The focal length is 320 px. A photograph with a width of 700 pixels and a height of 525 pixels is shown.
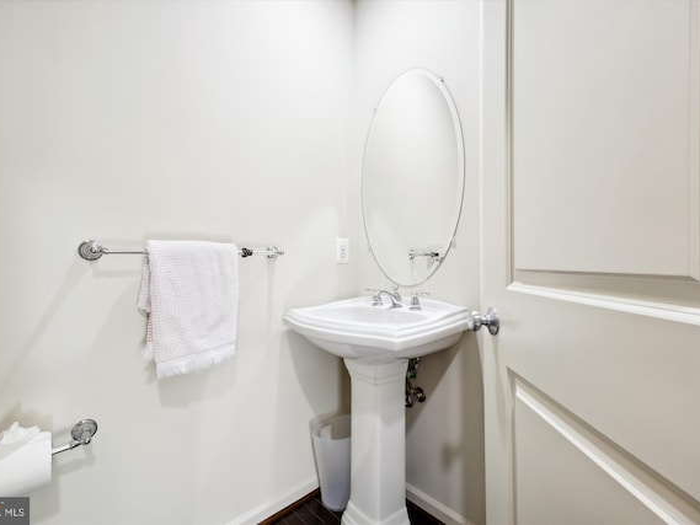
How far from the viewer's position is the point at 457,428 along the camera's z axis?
1276 millimetres

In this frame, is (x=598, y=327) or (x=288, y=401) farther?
(x=288, y=401)

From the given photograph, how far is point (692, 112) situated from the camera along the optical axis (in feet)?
1.18

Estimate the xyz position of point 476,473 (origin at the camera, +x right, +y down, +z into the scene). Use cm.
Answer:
(47, 79, 121)

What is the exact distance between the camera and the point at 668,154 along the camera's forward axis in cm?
38

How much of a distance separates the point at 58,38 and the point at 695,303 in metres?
1.47

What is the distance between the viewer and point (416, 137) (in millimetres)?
1427

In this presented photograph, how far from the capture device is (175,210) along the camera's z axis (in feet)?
3.54

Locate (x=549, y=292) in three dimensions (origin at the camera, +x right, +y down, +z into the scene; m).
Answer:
(0.36, 0.05, 0.59)

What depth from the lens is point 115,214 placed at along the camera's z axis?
96 centimetres

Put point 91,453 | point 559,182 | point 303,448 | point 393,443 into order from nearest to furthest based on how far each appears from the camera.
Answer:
point 559,182 → point 91,453 → point 393,443 → point 303,448

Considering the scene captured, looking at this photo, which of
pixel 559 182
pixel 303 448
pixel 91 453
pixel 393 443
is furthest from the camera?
pixel 303 448

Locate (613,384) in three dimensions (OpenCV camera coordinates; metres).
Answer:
(0.35, 0.16, 0.44)

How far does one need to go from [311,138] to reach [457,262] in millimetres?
862

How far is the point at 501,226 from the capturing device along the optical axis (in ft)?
2.42

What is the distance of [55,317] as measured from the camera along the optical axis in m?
0.87

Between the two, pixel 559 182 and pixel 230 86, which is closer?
pixel 559 182

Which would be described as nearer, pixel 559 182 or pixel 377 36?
pixel 559 182

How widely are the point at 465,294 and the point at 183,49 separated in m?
1.35

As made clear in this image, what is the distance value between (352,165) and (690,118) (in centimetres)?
138

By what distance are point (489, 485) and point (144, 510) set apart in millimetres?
1074

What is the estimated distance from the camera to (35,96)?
844 mm

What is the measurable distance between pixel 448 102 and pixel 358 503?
1.61 metres
